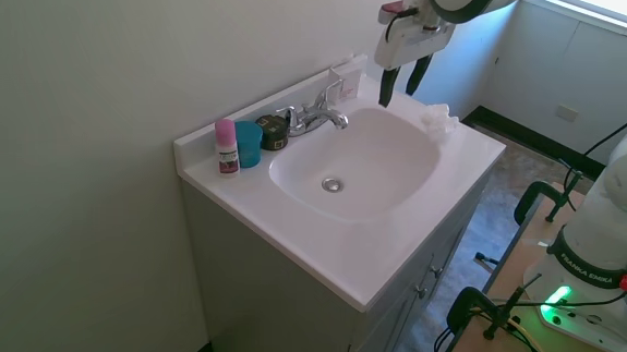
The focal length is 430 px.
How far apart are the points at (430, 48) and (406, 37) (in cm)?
10.4
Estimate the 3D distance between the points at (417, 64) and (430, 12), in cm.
15.8
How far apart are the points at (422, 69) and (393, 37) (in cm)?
16.5
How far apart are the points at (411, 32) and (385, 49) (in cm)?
5.3
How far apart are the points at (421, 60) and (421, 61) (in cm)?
0.2
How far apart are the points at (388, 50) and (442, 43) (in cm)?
16.4
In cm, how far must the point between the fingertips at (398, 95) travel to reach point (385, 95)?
5.1
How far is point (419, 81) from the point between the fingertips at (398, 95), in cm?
5.3
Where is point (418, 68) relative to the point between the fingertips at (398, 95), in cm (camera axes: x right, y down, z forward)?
3.9, -5.3, -1.2
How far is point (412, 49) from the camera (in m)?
0.78
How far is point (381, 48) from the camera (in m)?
0.75
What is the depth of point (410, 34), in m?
0.74
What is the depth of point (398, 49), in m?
0.74
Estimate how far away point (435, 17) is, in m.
0.73
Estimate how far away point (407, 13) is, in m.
0.72
